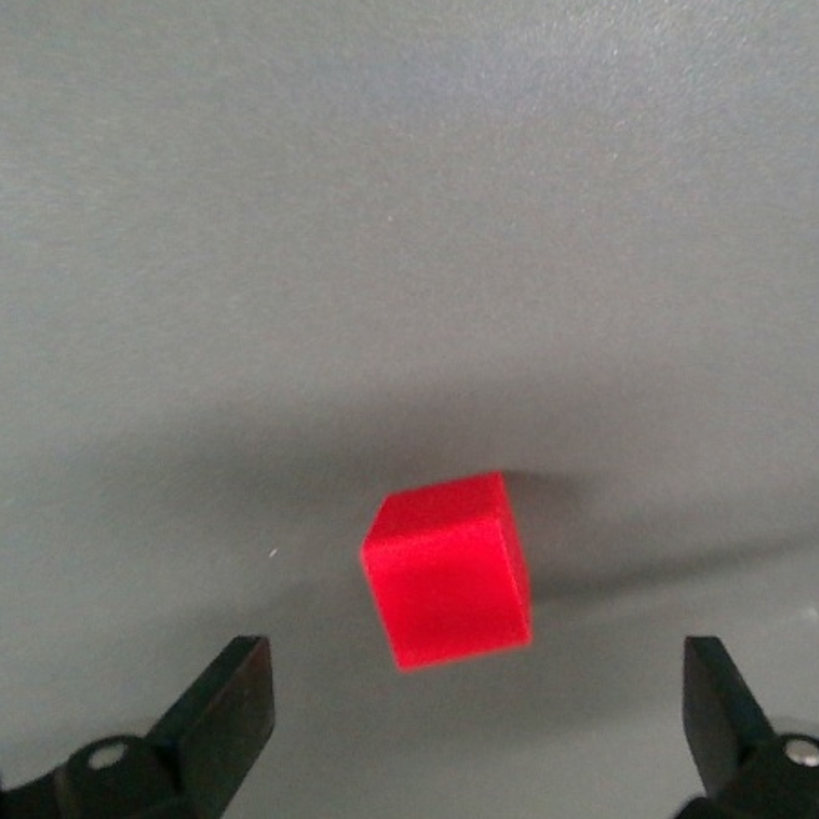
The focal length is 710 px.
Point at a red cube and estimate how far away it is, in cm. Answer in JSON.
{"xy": [442, 547], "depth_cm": 15.9}
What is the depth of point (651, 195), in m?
0.181
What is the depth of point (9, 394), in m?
0.190
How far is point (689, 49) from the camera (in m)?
0.173
